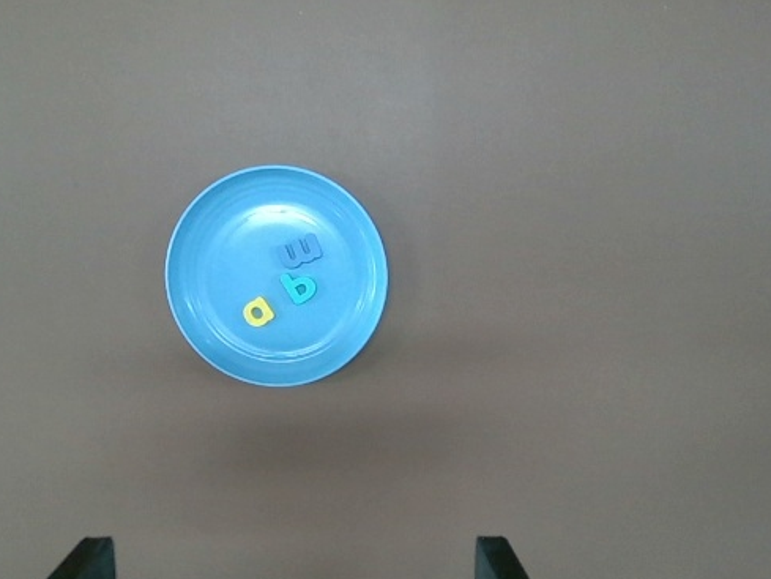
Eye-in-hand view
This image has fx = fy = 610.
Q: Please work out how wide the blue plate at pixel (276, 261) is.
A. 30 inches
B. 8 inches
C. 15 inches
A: B
